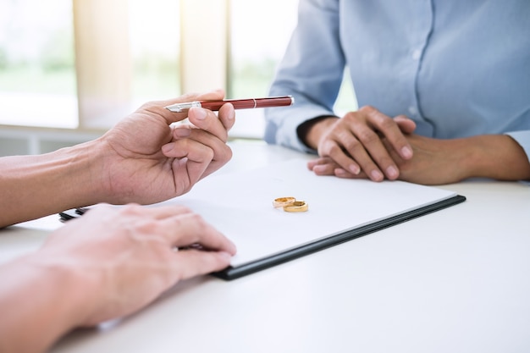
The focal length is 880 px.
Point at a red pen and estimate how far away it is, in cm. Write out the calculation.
Position in the image: (235, 104)
Opposite edges: (166, 107), (293, 101)
Size in pixels = sqrt((293 - 166)^2 + (107 - 101)^2) = 127 px
True size ≈ 12.0 cm
Depth = focal length * true size / size in pixels = 880 * 12.0 / 127 = 83.1 cm
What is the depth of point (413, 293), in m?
0.627
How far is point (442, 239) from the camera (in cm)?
72.2
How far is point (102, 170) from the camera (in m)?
0.771
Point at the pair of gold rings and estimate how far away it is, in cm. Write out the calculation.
Position in the image: (290, 204)
Opposite edges: (273, 201), (308, 206)
Size in pixels = sqrt((308 - 273)^2 + (206 - 201)^2) = 35 px
True size ≈ 3.1 cm
Depth = focal length * true size / size in pixels = 880 * 3.1 / 35 = 77.9 cm
